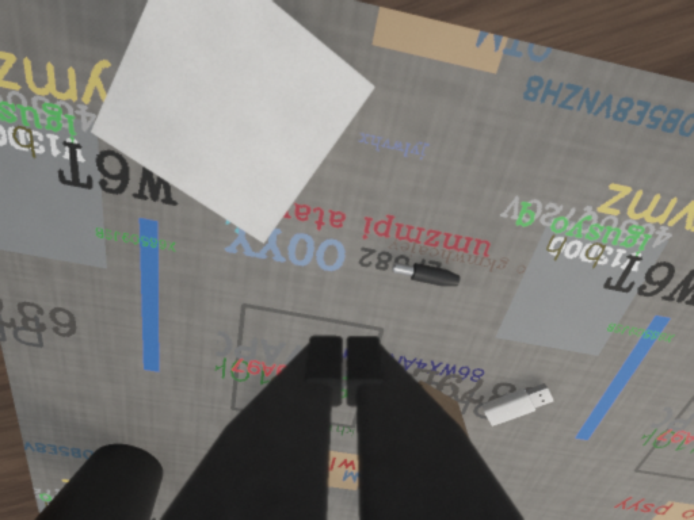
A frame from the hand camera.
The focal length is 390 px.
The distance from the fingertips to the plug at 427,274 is 10.3 centimetres.
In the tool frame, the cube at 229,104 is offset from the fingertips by 3.3 centimetres left, 5.4 centimetres up and 4.3 centimetres forward.
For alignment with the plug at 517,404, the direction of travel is right.
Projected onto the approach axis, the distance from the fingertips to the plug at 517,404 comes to 8.4 centimetres.
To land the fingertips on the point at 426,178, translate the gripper 3.8 centimetres right, 1.4 centimetres up and 10.0 centimetres forward.
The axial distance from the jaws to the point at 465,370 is 9.3 centimetres.
